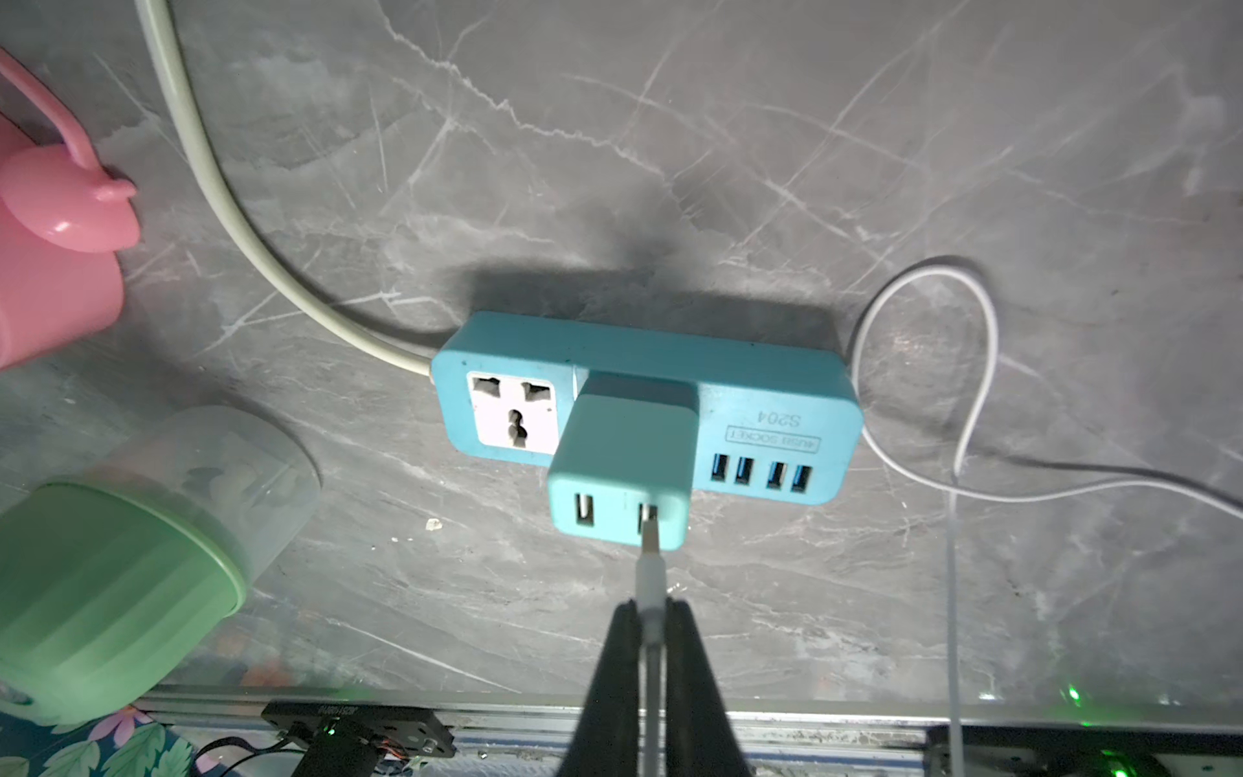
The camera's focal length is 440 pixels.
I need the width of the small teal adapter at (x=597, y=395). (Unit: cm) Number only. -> 7.7
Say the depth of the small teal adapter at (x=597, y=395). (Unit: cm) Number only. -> 14.3
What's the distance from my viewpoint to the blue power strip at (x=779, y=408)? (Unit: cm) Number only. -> 15.1
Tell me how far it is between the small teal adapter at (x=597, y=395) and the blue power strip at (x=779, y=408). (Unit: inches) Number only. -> 2.5
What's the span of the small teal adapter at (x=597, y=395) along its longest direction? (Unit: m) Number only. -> 0.157
